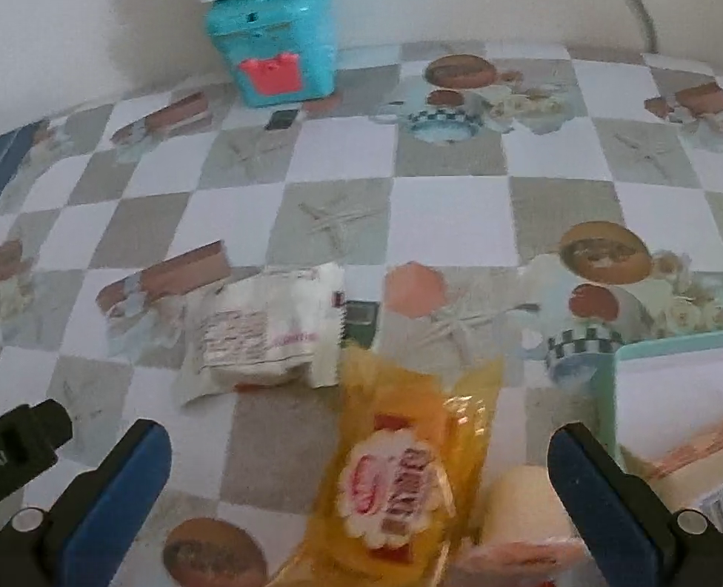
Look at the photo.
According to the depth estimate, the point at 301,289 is 21.1 cm from the camera.
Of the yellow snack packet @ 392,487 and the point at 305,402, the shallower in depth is the yellow snack packet @ 392,487.
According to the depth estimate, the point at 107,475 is 7.6 cm from the camera.
